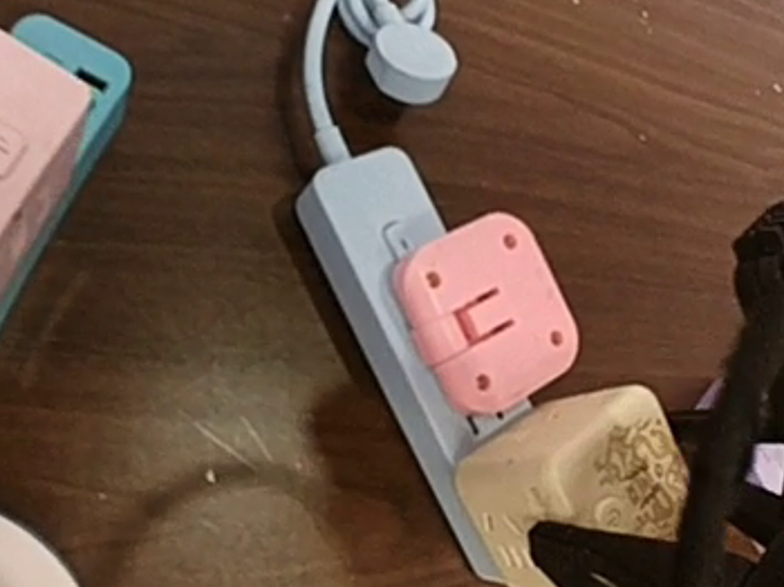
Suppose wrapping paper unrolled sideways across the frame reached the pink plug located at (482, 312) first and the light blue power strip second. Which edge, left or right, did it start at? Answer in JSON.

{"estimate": "right"}

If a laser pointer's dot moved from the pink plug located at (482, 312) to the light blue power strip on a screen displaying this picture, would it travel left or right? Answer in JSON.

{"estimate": "left"}

